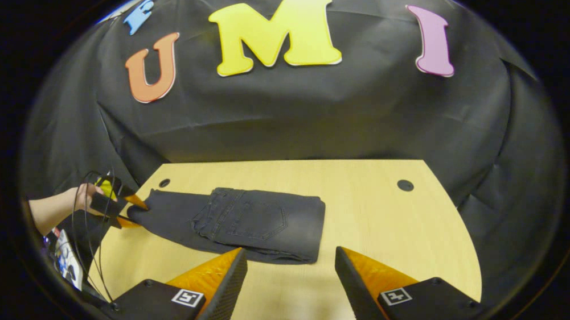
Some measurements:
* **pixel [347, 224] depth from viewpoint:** 38.5 centimeters.
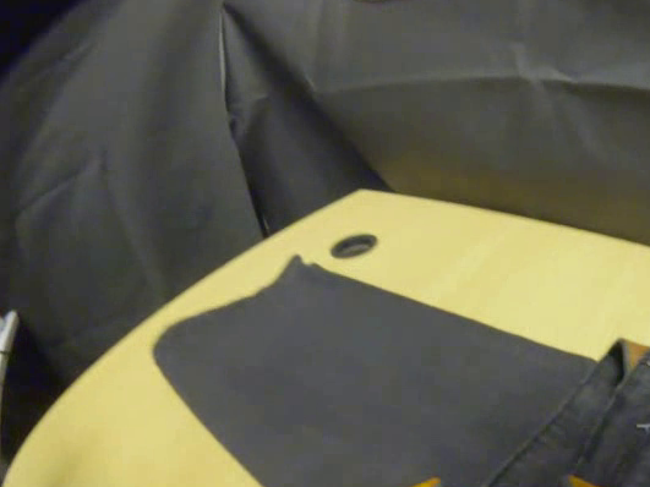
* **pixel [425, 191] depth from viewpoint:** 52.3 centimeters.
